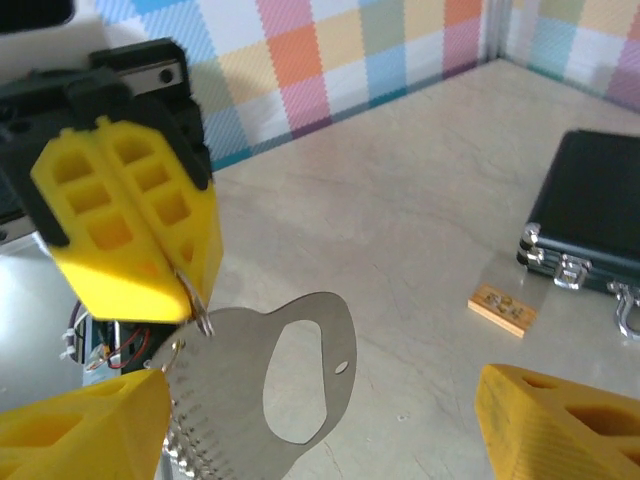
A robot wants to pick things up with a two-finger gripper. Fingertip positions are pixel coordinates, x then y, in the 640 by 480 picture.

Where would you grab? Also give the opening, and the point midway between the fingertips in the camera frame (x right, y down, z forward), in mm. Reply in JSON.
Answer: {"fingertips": [[474, 325], [517, 295]], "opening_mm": 61, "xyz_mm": [187, 71, 404]}

